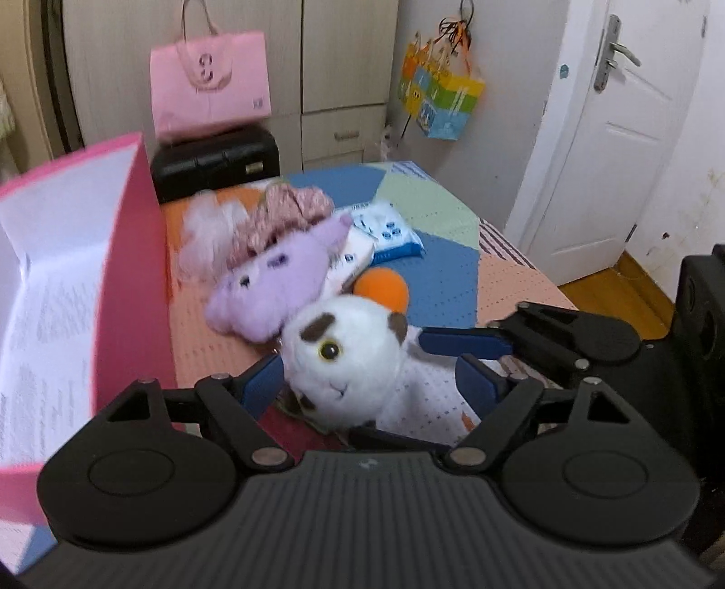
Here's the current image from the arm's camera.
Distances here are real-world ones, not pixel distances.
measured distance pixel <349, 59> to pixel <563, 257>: 1008 mm
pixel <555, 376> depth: 149 mm
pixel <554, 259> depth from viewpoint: 1052 mm
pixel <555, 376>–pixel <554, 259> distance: 1071 mm
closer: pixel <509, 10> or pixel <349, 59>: Pixel <509, 10>
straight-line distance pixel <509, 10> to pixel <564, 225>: 669 mm
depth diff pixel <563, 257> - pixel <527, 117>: 419 mm
